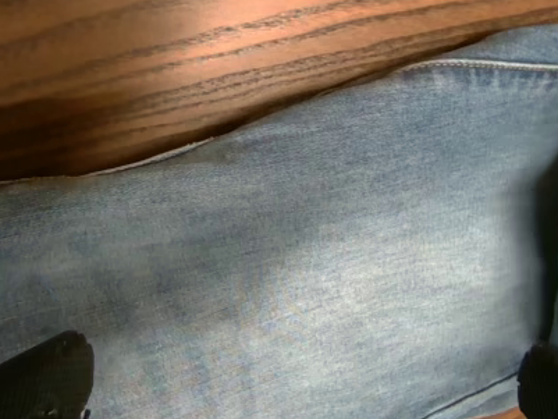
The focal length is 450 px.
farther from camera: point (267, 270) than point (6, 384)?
Yes

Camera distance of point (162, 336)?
8.2 in

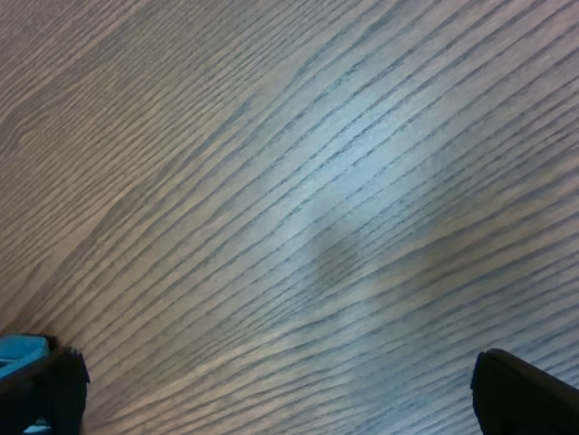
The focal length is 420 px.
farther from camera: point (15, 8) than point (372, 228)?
Yes

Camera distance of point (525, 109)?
8.2 in

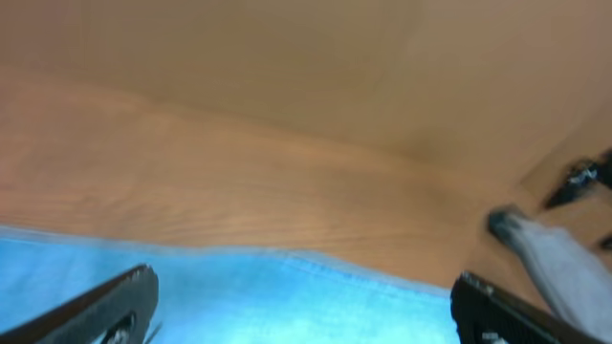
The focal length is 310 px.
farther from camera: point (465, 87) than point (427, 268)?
Yes

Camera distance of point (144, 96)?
22.4 in

